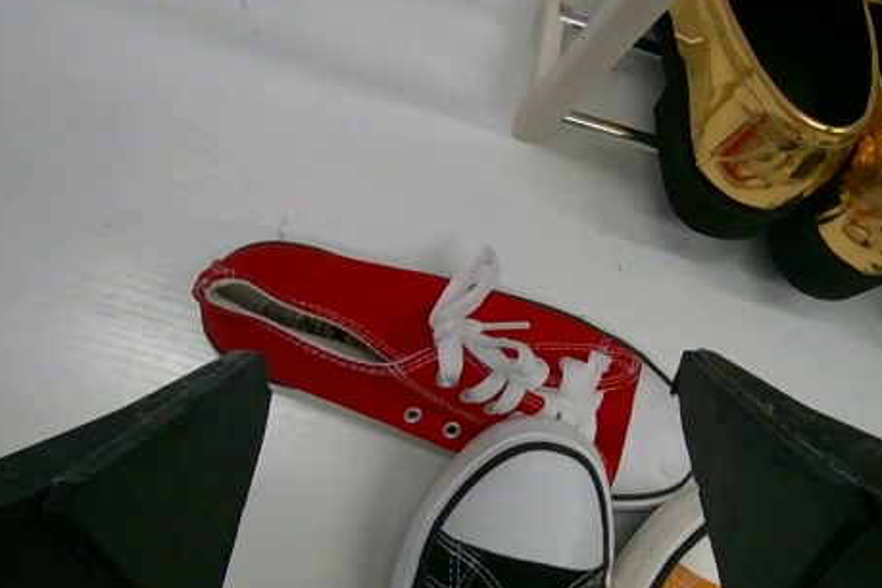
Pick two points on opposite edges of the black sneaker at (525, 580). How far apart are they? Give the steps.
True span ~ 8.9 cm
Endpoints: (396, 569), (606, 587)
Apparent span = sqrt((606 - 396)**2 + (587 - 569)**2) = 211 px
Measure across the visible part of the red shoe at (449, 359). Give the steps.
True span ~ 9.7 cm
Endpoints: (420, 437), (491, 252)
Apparent span = sqrt((491 - 420)**2 + (437 - 252)**2) = 198 px
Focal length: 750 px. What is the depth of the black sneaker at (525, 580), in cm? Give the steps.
Distance from the camera = focal length * true span / apparent span = 750 * 8.9 / 211 = 31.6 cm
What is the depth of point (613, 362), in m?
0.36
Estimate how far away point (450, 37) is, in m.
0.42
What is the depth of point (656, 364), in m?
0.41
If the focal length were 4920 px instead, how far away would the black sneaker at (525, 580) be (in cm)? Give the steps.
Distance from the camera = focal length * true span / apparent span = 4920 * 8.9 / 211 = 207.5 cm
